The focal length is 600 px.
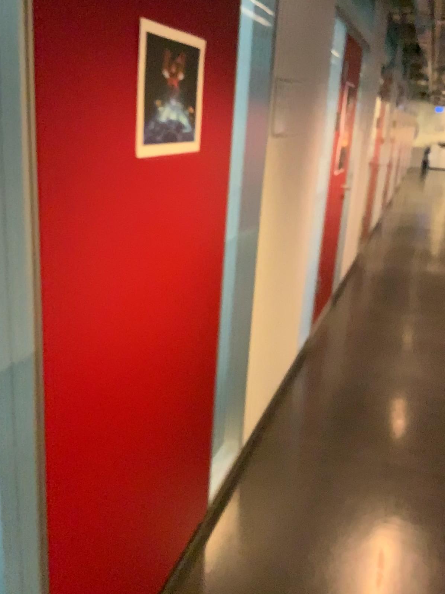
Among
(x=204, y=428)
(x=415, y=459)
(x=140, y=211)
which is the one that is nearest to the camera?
(x=140, y=211)

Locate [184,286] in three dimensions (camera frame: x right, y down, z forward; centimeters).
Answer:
(-11, -3, 178)

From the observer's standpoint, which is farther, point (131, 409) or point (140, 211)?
point (131, 409)

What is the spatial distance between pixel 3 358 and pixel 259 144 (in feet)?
5.19

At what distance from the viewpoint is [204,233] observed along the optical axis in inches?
73.3

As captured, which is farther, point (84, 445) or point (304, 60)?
point (304, 60)

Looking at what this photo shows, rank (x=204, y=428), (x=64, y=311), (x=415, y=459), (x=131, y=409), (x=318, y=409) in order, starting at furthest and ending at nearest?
(x=318, y=409) > (x=415, y=459) > (x=204, y=428) > (x=131, y=409) > (x=64, y=311)

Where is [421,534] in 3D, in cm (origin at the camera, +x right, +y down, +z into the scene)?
(80, 95, 241)

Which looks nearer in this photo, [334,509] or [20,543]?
[20,543]

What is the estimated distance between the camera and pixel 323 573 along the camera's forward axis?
2.17 meters

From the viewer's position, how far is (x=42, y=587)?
4.15 feet

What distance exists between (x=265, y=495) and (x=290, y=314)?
1.10m

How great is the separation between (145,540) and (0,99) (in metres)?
1.33

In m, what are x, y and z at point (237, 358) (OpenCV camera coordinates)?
(0.07, 0.28, 2.76)

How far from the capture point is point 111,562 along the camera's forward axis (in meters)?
1.58

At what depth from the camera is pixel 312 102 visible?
129 inches

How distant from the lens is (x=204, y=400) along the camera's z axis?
6.95ft

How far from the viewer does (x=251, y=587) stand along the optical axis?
6.86 ft

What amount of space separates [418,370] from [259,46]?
263 cm

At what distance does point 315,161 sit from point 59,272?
2.61 m

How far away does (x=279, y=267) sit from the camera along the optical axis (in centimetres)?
294

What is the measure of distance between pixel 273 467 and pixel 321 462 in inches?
9.4

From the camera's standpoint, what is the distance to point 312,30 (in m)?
3.10
